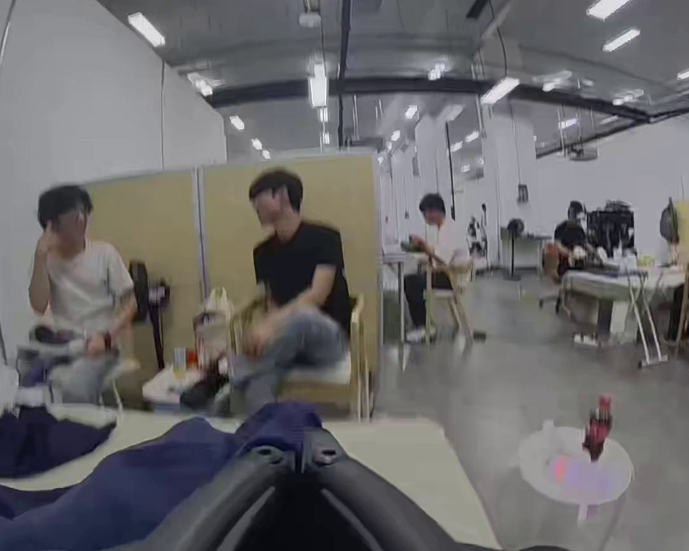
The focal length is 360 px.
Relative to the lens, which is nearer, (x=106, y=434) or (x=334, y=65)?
(x=106, y=434)

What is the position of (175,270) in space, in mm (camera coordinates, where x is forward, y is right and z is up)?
(1876, -955, 31)

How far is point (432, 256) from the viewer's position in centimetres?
305.7

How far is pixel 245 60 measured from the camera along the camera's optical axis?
20.395ft

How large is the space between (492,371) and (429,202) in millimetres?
1559

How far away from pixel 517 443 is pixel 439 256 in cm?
178.1

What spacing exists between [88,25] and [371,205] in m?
2.668

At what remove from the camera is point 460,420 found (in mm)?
1796

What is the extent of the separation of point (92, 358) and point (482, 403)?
2044 mm

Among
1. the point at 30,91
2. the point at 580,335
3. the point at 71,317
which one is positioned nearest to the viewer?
the point at 71,317

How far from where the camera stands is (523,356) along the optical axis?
8.769 feet

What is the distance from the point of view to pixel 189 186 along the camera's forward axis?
185.4 centimetres

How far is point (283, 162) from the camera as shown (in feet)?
5.939

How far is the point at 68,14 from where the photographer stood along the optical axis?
5.289 ft

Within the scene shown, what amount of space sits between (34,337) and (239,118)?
658.7cm

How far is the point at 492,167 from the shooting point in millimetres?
7112

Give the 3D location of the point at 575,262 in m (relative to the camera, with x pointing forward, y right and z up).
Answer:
(3.697, 2.723, 0.155)

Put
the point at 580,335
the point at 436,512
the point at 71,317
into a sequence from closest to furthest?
the point at 436,512 → the point at 71,317 → the point at 580,335

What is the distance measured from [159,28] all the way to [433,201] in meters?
6.243

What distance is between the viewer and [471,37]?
6.399m

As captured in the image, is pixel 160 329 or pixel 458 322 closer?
pixel 160 329

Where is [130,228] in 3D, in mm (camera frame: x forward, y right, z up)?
(1817, -1232, 283)

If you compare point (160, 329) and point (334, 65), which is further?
point (334, 65)
